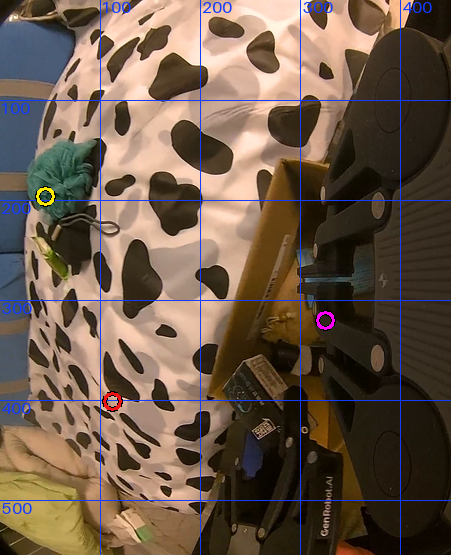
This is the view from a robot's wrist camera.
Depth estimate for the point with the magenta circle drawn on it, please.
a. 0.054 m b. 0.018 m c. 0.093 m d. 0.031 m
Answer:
c
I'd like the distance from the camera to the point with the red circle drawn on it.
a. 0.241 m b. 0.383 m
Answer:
b
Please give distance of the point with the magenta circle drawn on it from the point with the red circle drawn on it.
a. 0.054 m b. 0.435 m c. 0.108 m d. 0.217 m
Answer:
b
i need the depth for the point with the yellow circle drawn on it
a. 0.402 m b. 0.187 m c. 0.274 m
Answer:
c
